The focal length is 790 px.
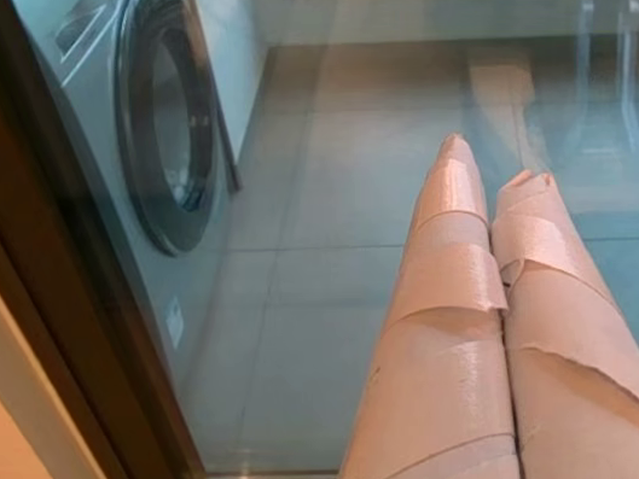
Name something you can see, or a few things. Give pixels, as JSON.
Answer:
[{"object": "glass", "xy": [372, 180]}]

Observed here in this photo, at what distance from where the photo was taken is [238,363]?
1.035 meters

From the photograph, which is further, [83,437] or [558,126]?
[83,437]

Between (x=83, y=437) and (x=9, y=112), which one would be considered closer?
(x=9, y=112)

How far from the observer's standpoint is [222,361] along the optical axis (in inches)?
40.89

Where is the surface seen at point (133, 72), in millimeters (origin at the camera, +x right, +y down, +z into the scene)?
(-168, -154, 757)

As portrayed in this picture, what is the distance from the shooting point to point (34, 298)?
0.915 meters

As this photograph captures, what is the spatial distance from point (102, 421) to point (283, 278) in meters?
0.359

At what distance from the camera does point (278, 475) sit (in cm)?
120.4

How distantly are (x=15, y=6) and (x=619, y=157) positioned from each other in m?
0.572

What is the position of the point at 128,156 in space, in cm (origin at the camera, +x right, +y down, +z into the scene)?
(-18.8, -8.3, 82.4)

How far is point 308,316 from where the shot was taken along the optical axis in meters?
0.963

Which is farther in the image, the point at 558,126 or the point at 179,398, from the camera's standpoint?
the point at 179,398

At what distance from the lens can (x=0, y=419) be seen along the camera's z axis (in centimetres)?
94.3

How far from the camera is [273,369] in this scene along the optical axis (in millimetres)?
1040

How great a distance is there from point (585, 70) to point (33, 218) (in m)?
0.558

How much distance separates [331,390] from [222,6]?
545mm

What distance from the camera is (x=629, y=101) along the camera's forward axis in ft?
2.315
